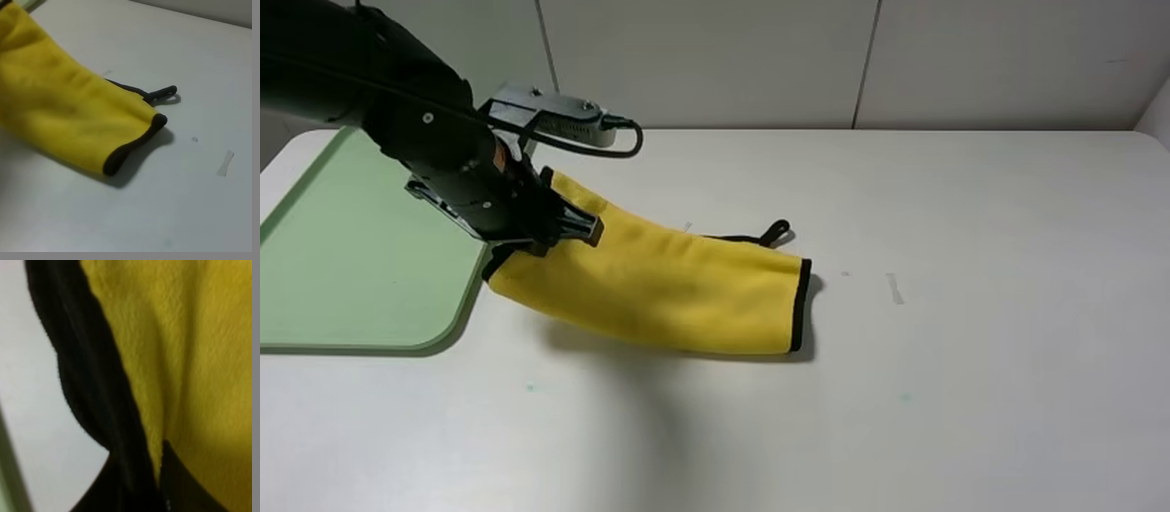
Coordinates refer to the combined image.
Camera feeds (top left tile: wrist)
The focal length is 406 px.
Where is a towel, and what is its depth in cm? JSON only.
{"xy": [50, 102], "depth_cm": 49.5}
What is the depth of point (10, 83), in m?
0.484
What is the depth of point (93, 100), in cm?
50.3
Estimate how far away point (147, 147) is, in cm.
50.0
